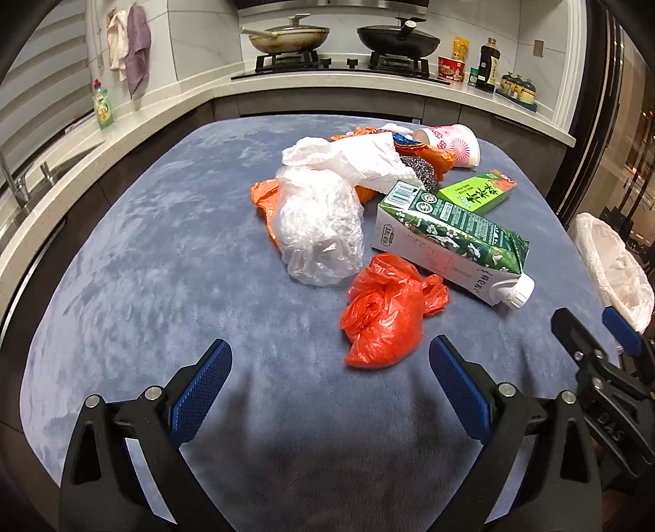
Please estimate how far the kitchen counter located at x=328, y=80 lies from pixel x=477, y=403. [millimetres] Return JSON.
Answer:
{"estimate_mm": 784}
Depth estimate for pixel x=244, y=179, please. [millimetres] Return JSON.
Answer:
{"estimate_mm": 286}
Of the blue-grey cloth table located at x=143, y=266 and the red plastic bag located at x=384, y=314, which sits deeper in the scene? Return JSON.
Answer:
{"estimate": "blue-grey cloth table"}
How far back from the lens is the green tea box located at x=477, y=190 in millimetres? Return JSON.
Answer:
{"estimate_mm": 231}
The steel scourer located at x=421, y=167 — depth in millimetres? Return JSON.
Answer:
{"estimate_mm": 212}
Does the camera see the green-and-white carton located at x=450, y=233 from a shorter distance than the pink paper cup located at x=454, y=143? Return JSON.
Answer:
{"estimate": true}
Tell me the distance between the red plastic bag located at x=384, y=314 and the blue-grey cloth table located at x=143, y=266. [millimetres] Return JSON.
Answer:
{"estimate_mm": 220}
